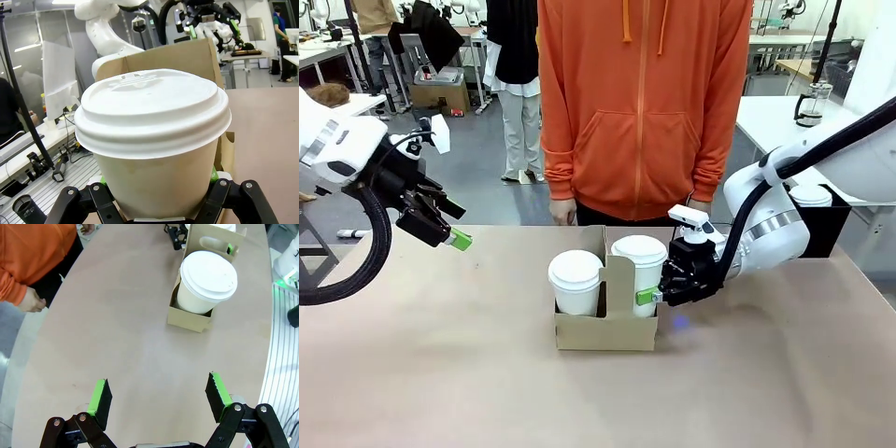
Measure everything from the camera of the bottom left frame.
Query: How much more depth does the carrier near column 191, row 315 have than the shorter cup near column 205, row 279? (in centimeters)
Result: approximately 9.7 centimeters
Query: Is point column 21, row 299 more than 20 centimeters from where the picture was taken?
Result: yes
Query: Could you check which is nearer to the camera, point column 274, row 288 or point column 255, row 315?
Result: point column 255, row 315
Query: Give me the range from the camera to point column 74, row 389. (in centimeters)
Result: approximately 36.8 centimeters
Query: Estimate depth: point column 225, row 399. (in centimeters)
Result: approximately 10.2 centimeters
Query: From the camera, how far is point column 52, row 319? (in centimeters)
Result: approximately 42.1 centimeters
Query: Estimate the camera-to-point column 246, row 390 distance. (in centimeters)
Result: approximately 34.3 centimeters
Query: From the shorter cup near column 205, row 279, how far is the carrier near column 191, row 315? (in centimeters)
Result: approximately 10.5 centimeters
